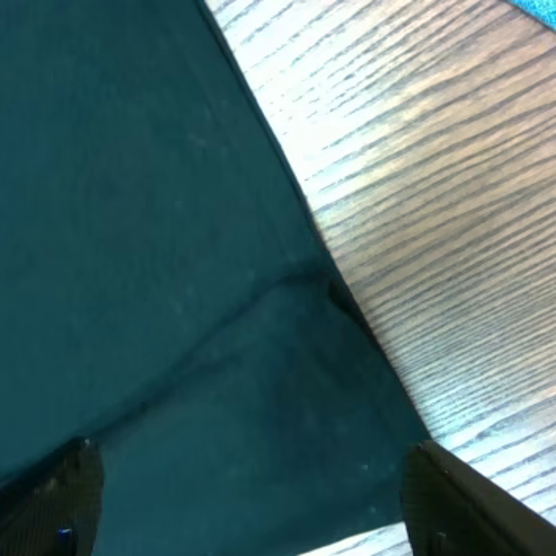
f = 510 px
Should the robot shift its gripper right or left to close the space between the gripper and the black fabric near (43,267)?
left
Determine whether a 3 inches forward translation of the gripper leaves the fingertips short of the point level with the black fabric near (43,267). Answer yes or no.
yes
